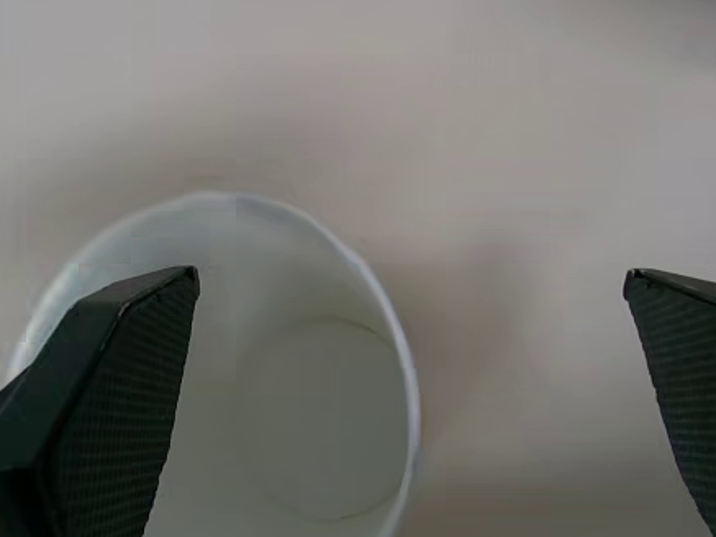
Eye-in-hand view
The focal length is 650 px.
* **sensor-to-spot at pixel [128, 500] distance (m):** 0.07
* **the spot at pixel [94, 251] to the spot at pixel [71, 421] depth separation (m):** 0.06
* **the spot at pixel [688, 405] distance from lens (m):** 0.09
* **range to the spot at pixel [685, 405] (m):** 0.09
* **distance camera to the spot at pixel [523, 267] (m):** 0.17
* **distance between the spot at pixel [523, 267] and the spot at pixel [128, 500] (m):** 0.13
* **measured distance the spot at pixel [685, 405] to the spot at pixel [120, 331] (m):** 0.07
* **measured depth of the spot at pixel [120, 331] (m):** 0.07
